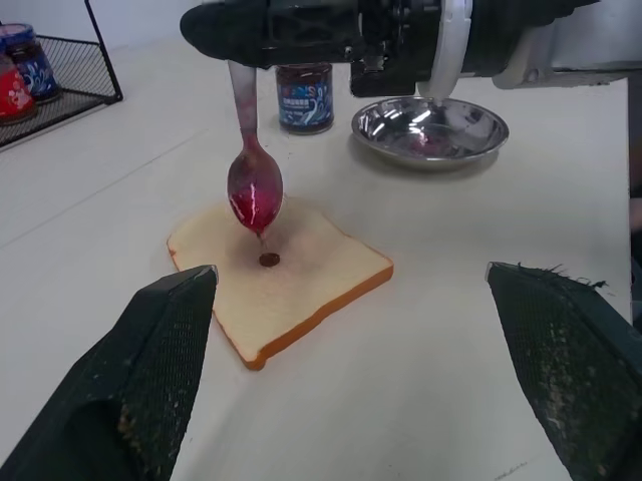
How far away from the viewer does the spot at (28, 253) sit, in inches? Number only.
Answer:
11.2
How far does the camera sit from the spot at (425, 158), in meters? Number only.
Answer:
0.322
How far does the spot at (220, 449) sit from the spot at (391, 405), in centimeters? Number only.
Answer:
7.9
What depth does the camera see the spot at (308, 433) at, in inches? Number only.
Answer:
7.0
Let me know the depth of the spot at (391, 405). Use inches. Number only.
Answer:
7.3
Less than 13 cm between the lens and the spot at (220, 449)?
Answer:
Nope.
